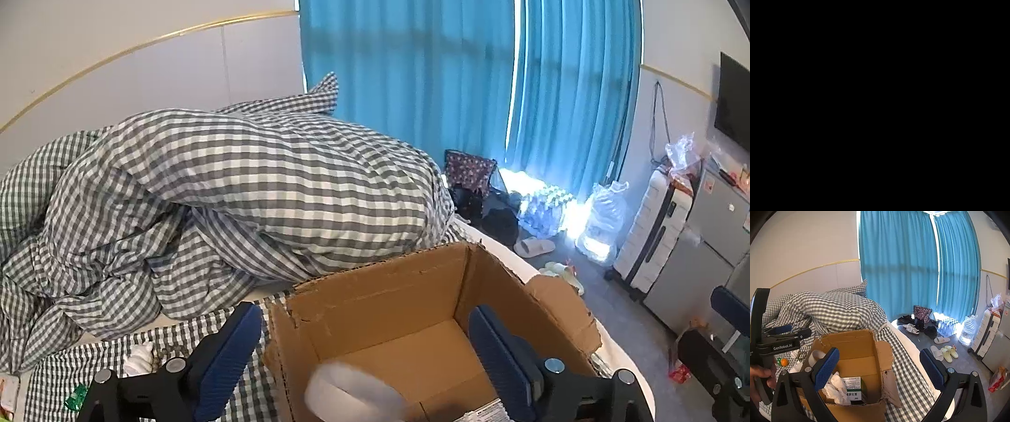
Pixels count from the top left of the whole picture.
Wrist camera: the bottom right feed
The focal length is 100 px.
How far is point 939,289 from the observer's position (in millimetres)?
1807

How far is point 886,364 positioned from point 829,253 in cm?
146.7

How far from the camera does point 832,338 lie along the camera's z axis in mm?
381

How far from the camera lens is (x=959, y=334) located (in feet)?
4.092

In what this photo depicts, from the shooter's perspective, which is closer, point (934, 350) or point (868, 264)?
point (934, 350)

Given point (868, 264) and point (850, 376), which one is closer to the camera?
point (850, 376)

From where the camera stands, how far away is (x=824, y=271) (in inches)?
43.70

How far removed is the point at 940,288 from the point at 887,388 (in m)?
2.202

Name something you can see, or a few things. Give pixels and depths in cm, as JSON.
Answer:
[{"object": "grey-checked sheet", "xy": [912, 381], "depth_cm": 29.7}]

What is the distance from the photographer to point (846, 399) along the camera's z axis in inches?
6.87

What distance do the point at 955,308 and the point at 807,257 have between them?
2663mm

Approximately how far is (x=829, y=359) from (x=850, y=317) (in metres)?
0.328

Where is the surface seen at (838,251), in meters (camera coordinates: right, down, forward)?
(-0.569, -0.930, 1.048)

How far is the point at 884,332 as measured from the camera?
569 mm

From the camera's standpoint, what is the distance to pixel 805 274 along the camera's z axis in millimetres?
1020

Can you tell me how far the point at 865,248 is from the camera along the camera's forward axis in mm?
1178

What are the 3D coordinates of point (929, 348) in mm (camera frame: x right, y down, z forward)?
(668, 384, 1215)

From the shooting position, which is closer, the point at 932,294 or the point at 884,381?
the point at 884,381
